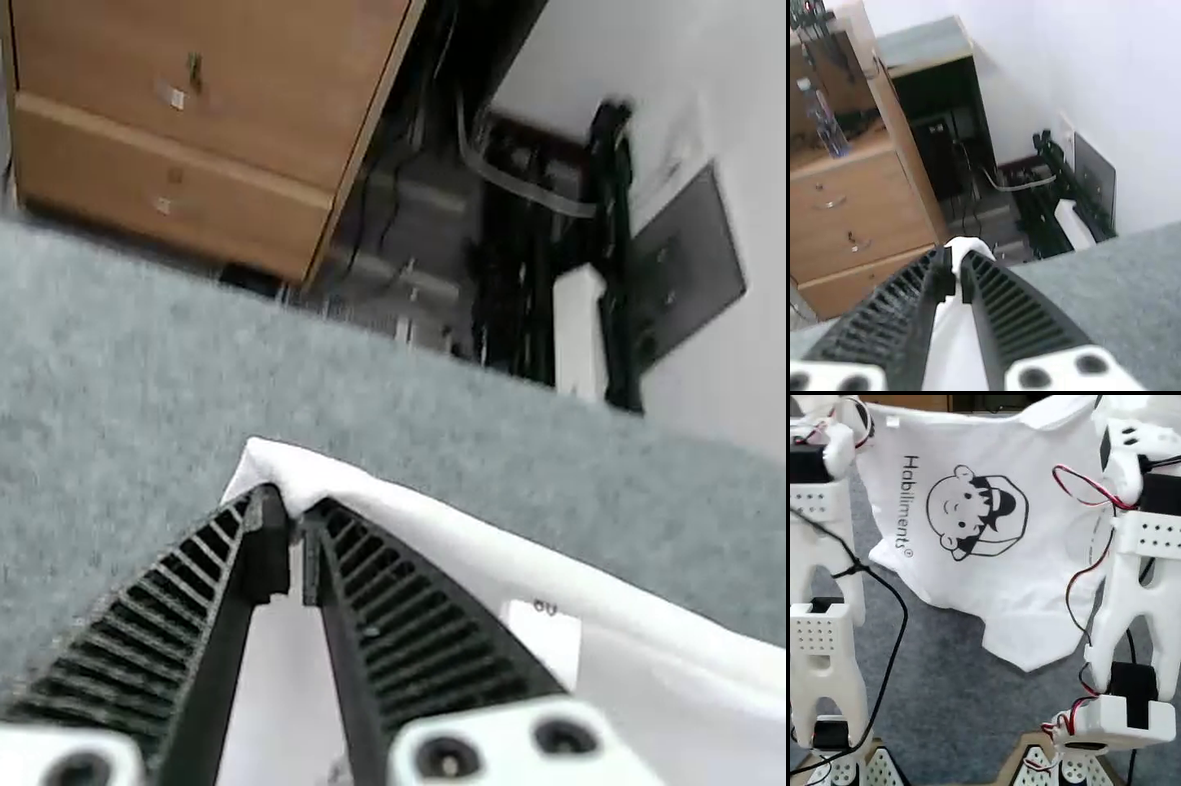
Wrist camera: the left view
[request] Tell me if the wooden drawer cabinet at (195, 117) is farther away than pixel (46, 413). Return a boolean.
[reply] true
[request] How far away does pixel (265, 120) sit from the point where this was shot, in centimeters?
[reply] about 101.0 centimetres
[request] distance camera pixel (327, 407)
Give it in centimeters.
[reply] about 37.2 centimetres
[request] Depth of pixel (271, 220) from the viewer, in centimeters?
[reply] about 114.4 centimetres
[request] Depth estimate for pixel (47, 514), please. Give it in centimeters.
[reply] about 30.1 centimetres
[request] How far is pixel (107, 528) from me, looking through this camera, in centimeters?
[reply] about 30.7 centimetres
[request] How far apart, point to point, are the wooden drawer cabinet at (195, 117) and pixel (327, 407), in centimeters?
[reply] about 78.7 centimetres
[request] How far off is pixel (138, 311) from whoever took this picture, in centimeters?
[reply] about 35.7 centimetres
